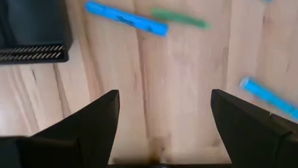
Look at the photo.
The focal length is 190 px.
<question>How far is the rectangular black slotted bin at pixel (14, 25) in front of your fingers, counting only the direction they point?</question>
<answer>Something like 0.202 metres.</answer>
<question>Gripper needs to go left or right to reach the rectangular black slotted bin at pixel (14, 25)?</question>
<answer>From what I can see, left.</answer>
